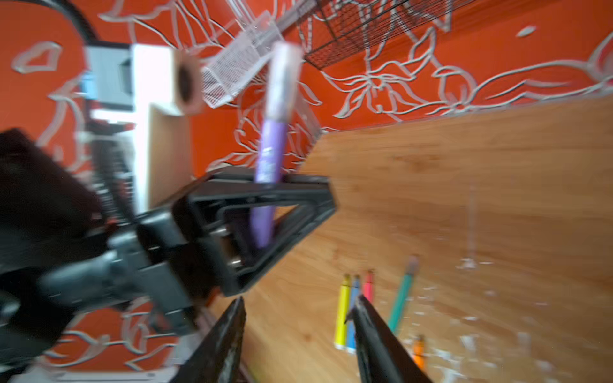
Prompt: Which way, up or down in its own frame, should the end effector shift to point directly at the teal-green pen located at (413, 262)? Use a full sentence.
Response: In the gripper's own frame, the vertical direction toward the teal-green pen located at (413, 262) is down.

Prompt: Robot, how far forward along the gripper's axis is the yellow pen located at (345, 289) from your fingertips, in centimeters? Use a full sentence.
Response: Depth-wise, along the approach, the yellow pen located at (345, 289) lies in front of the fingers by 23.0 cm.

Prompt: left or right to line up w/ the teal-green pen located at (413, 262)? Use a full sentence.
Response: To center on the teal-green pen located at (413, 262), the arm must translate right.

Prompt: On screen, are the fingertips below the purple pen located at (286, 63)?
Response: Yes.

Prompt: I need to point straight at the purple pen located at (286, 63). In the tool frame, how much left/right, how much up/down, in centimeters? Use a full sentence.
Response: To line the gripper up with the purple pen located at (286, 63) in its own frame, it should move 0.5 cm left and 9.0 cm up.

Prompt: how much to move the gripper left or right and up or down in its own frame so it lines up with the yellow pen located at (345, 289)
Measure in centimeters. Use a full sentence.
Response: The sideways and vertical offset from the gripper's axis to the yellow pen located at (345, 289) is 9.5 cm right and 27.6 cm down.

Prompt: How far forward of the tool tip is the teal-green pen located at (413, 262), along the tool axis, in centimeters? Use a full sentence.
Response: The teal-green pen located at (413, 262) lies ahead of the gripper tips, along the gripper axis, by 22.6 cm.

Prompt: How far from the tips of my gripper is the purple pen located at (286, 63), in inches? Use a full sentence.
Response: The gap from the gripper tips to the purple pen located at (286, 63) is around 4.3 in.

